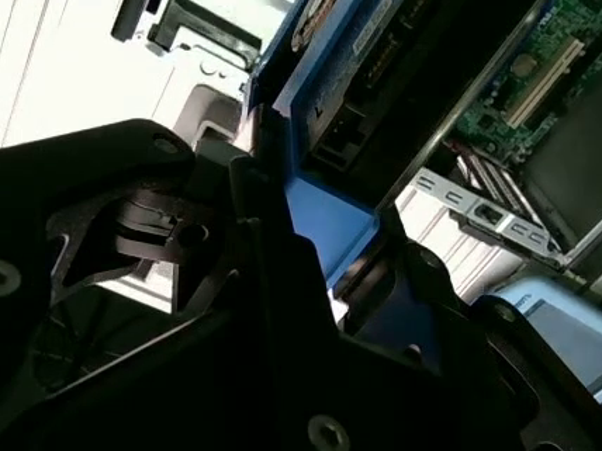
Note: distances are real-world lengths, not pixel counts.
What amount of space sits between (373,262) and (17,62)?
1.537ft

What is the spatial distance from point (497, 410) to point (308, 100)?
96 millimetres

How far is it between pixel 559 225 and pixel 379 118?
14.76 inches

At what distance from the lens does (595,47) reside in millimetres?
465

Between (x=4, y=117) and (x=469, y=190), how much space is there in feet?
1.40

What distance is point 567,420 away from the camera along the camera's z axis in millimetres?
105

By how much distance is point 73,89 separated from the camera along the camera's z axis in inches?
19.64

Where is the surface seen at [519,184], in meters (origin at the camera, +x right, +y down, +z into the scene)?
(0.196, -0.037, 0.504)

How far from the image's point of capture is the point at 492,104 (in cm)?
49.0

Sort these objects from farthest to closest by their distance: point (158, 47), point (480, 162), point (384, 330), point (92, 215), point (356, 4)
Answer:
point (480, 162), point (158, 47), point (356, 4), point (384, 330), point (92, 215)

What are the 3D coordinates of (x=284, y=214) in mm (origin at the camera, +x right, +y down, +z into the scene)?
(-3, -2, 106)

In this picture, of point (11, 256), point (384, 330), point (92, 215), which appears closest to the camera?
point (11, 256)

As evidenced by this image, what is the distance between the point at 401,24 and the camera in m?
0.12

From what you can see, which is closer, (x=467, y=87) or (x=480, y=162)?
(x=467, y=87)

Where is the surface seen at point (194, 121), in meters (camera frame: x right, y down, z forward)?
(-0.099, -0.097, 0.509)

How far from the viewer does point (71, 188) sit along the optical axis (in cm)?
8.5

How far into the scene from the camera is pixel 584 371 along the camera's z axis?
0.67 meters

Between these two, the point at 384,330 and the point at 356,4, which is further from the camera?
the point at 356,4

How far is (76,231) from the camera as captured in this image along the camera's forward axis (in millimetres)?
91

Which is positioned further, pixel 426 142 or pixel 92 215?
pixel 426 142

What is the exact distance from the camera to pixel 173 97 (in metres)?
0.50

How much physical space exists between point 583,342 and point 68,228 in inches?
26.22

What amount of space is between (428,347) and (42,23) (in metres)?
0.48
